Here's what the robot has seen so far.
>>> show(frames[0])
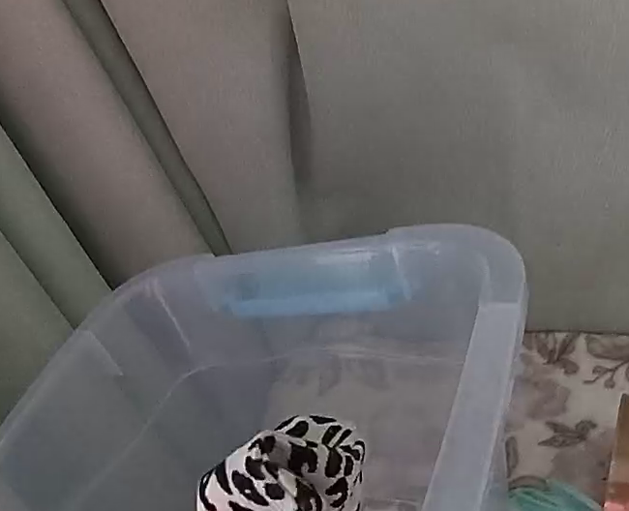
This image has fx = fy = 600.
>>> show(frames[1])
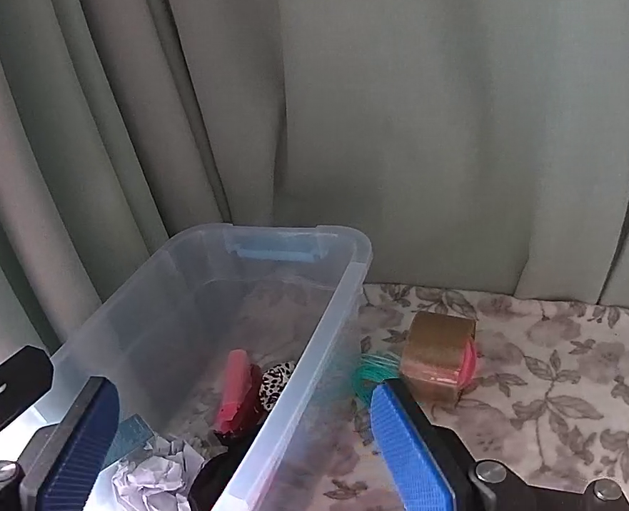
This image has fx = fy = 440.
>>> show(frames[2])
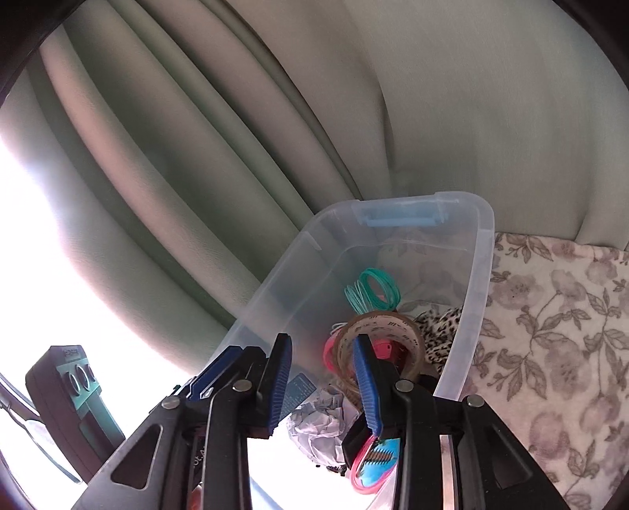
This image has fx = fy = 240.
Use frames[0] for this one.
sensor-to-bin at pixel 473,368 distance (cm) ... 15.7
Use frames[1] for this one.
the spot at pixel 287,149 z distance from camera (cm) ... 47.4
